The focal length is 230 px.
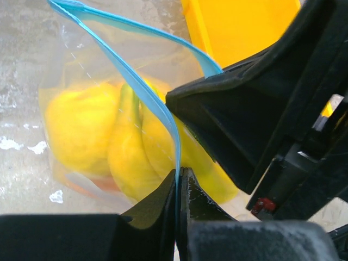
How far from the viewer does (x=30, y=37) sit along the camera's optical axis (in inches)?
13.58

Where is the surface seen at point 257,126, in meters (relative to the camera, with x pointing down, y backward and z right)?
(-0.002, -0.105, 0.039)

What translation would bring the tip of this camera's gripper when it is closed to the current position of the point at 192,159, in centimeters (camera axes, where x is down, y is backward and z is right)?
(-0.6, -0.8, 0.7)

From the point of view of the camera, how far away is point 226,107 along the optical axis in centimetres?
11.3

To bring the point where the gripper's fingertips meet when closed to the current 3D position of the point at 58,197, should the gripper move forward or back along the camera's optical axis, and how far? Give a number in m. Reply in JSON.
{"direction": "forward", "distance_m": 0.175}

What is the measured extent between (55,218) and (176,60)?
404 millimetres

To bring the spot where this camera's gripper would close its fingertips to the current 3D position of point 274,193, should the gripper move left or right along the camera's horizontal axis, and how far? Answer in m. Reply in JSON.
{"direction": "right", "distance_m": 0.036}

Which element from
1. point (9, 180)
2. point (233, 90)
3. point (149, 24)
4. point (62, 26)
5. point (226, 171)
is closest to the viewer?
point (233, 90)

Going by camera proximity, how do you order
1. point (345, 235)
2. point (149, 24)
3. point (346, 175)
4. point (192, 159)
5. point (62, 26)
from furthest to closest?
1. point (345, 235)
2. point (149, 24)
3. point (62, 26)
4. point (192, 159)
5. point (346, 175)

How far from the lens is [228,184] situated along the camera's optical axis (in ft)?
0.539

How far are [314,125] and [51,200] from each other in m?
0.333

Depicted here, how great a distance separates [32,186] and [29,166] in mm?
26

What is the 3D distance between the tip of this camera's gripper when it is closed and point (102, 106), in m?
0.074

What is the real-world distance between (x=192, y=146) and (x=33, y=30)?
322 millimetres

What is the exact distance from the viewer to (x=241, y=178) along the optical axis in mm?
120

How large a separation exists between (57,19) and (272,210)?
394mm

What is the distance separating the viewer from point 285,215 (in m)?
0.091

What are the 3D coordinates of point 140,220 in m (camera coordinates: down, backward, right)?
(0.027, -0.070, -0.010)

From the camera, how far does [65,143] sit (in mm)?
176

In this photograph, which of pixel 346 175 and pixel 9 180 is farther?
pixel 9 180

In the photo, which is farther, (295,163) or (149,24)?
(149,24)

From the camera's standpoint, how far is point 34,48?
1.129ft

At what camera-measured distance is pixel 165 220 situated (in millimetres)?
70

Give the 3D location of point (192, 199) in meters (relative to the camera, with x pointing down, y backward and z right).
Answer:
(0.027, -0.092, 0.007)

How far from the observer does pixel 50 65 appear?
13.58 inches

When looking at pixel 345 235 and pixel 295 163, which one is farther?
pixel 345 235

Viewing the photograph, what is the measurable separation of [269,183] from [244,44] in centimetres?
43.2
